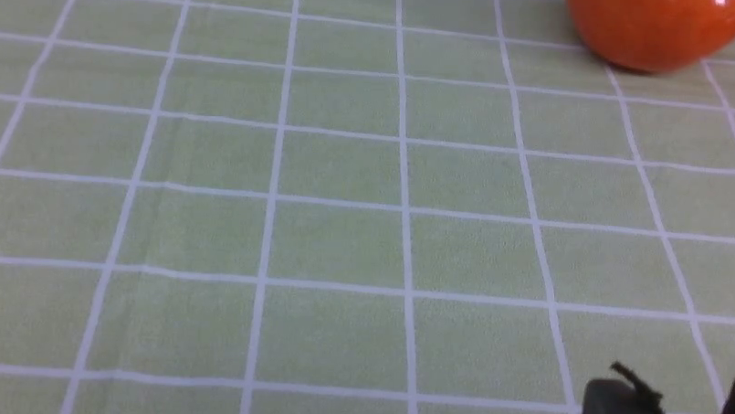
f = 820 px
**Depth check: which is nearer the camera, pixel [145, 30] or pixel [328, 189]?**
Pixel [328, 189]

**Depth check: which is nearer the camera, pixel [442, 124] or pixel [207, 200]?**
Pixel [207, 200]

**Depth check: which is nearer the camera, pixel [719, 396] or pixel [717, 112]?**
Pixel [719, 396]

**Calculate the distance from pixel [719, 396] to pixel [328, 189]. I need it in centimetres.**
14.3 centimetres

